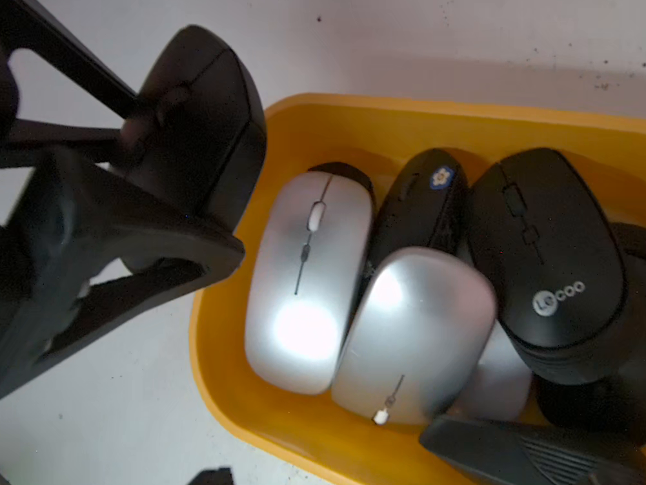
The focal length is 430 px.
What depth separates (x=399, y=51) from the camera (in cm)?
28.4

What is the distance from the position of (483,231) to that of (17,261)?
0.161 metres

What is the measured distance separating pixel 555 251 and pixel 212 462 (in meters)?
0.267

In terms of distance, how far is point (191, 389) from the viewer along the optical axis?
33.8 centimetres

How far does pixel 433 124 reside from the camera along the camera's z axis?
203mm

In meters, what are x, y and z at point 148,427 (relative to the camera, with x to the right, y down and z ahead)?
(-0.123, 0.129, 0.355)

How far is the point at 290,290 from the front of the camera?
22.9cm

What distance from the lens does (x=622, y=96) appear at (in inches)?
8.16

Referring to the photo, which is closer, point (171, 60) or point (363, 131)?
point (171, 60)

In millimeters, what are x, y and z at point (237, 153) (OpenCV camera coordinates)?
(-27, -28, 158)

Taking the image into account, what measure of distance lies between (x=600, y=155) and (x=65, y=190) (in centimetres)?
18.5

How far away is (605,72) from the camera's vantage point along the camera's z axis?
0.214m

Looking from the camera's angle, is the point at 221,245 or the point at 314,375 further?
the point at 314,375

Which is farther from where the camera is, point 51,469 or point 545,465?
point 51,469

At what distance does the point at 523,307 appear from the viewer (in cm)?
16.7

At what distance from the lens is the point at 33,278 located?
108 millimetres

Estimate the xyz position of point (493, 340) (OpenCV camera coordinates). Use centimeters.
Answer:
(8.5, 4.5, 20.2)

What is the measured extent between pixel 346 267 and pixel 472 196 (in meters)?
0.071

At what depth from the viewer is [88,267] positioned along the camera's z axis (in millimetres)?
113

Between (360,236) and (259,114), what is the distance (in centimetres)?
8.4

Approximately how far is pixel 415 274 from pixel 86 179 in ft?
0.399

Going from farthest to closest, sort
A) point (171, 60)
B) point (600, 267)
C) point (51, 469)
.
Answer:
point (51, 469)
point (171, 60)
point (600, 267)

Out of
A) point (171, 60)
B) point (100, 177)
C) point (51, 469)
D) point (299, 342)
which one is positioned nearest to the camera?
point (100, 177)
